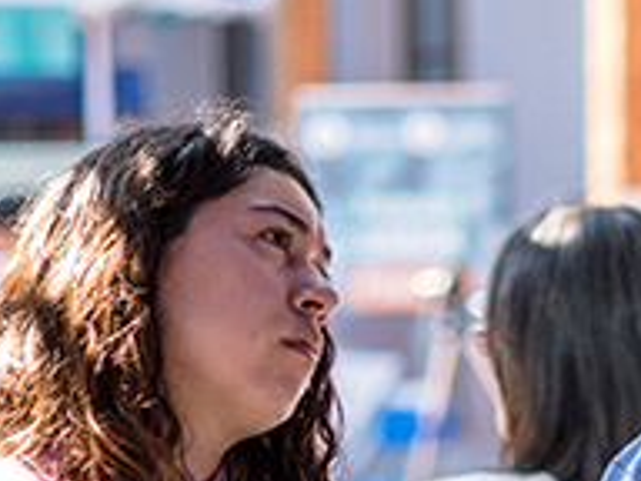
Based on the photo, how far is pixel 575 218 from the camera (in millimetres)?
2849

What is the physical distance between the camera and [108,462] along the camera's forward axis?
2.16m

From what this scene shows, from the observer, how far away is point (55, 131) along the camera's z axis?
40.0 feet

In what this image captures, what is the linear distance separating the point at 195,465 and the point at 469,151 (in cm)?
925

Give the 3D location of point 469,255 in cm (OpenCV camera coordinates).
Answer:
(85, 9, 1155)

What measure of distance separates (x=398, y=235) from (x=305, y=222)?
9.15 metres

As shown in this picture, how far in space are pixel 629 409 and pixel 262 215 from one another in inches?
24.5

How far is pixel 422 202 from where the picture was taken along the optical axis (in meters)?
11.5

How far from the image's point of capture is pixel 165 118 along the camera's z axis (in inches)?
98.7

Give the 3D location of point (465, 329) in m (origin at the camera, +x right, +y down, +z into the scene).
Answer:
(0.64, 0.39, 8.88)

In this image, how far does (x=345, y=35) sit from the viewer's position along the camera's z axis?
15427mm

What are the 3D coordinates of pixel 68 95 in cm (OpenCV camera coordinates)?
(-133, -78, 1123)

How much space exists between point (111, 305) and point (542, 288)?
713 mm

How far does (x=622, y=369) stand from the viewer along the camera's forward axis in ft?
8.68

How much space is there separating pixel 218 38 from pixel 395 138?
4.20 metres

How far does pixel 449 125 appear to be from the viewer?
37.5 feet

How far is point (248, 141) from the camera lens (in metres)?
2.40

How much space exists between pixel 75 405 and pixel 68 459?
0.23 feet
